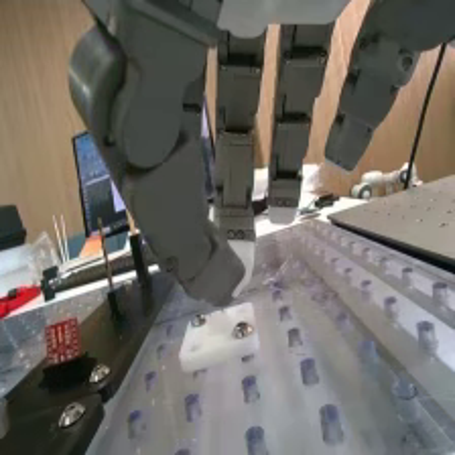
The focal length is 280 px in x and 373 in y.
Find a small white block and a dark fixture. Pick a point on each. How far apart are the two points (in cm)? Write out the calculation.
Small white block: pixel (218, 338), depth ≈ 14.1 cm
Dark fixture: pixel (126, 330), depth ≈ 18.8 cm
Offset in the image plane ≈ 6.5 cm
Depth offset = 18.8 − 14.1 = 4.7 cm
Distance = √(offset in the image plane² + depth offset²) = √(6.5² + 4.7²) = 8.0 cm
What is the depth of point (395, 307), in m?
0.133
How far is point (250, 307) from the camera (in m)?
0.163
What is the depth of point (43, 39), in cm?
265.0
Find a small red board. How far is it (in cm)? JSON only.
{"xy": [63, 340], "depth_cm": 15.5}
